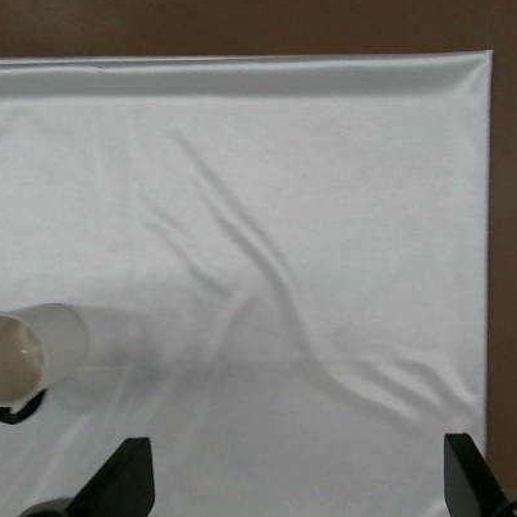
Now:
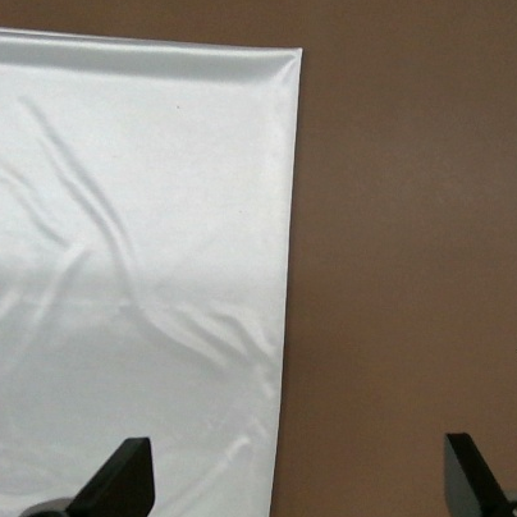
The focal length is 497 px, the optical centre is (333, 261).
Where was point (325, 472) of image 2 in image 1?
out of view
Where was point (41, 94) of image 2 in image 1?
[192, 126]
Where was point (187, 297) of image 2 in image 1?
[370, 345]
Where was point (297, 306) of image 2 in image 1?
[499, 347]
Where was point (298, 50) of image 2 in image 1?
[488, 52]
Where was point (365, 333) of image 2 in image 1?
out of view
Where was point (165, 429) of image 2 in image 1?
[350, 496]
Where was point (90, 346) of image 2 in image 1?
[259, 407]
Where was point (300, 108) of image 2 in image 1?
[491, 119]
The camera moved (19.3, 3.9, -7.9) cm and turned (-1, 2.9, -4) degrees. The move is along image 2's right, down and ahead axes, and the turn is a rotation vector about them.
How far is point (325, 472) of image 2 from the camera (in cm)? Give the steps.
In image 1: out of view, so can't triangulate
Depth ≈ 64.9 cm
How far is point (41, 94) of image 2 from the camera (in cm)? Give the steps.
In image 1: (192, 126)
Lens distortion: small
With the camera's turn undone = (192, 126) rotated by (1, -2.9, 4) degrees = (174, 104)
Shift in x = 174 - 41 = 133 px
Pixels from centre = 174 - 333 = -159 px
Depth = (focal length × move right - pixels from centre × move ahead) / shift = (497 × 19.3 - (-159) × (-7.9)) / 133 = (9592.1 - 1256.1) / 133 = 8336 / 133 = 62.7 cm
